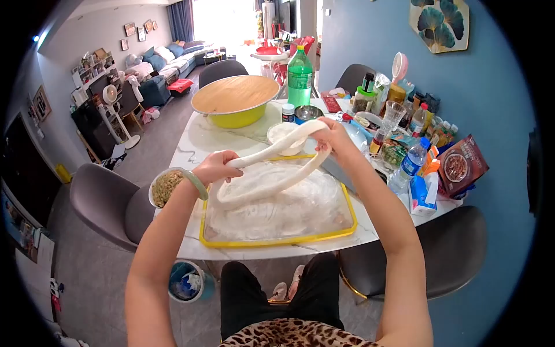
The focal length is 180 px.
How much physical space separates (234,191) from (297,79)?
498mm

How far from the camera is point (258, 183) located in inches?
21.23

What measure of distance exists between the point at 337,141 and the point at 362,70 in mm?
1334

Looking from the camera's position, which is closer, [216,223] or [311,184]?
[216,223]

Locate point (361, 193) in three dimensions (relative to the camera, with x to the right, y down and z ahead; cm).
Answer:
(18.8, 4.3, 33.2)

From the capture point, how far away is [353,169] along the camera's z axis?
33.6 centimetres

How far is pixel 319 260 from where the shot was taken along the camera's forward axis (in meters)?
0.62

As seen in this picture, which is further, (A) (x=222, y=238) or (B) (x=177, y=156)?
(B) (x=177, y=156)

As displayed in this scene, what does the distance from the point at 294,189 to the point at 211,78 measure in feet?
2.66

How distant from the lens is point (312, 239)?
0.43m

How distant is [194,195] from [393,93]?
0.96 meters

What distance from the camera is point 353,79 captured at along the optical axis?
4.009 feet

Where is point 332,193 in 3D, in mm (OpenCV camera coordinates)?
(185, 64, 504)

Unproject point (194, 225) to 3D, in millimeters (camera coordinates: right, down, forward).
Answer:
(-225, 157, 480)

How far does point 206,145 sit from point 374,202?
2.062ft

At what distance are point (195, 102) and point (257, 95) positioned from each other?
0.864 ft

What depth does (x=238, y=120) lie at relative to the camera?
2.478 ft

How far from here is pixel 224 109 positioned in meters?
0.62

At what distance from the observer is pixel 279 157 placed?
1.985 ft

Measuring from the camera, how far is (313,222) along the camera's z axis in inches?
17.81
